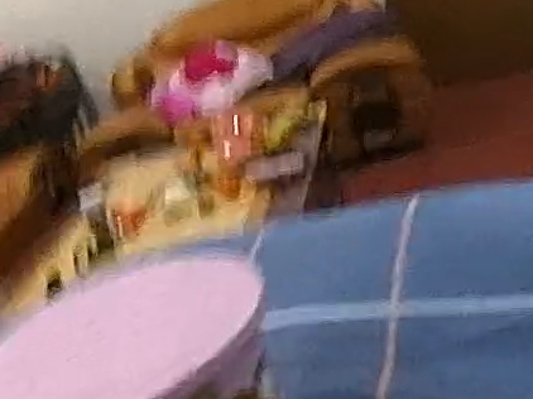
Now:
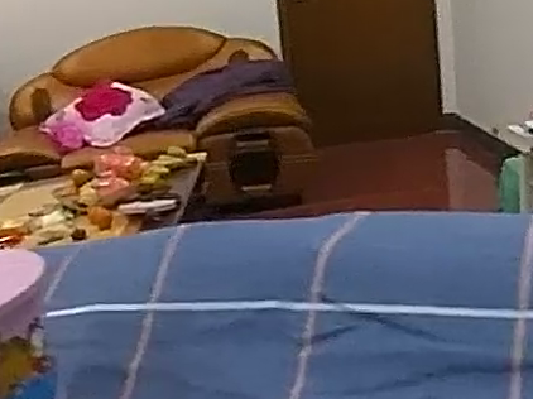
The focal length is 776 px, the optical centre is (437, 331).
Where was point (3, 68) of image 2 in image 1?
[98, 48]
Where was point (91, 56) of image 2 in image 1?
[187, 24]
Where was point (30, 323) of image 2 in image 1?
[255, 368]
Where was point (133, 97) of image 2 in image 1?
[239, 60]
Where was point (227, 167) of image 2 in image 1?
[347, 120]
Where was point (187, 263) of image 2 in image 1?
[430, 248]
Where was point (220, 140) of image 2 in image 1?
[336, 94]
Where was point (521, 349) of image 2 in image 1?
out of view
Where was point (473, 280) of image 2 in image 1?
out of view
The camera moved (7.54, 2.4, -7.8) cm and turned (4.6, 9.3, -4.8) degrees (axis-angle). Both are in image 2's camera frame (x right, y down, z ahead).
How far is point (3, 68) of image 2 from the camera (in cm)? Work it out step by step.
In image 1: (98, 48)
Lens distortion: too large to triangulate
Depth ≈ 357.6 cm
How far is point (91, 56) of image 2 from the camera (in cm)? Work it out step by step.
In image 1: (187, 24)
Lens distortion: too large to triangulate
Depth ≈ 342.4 cm
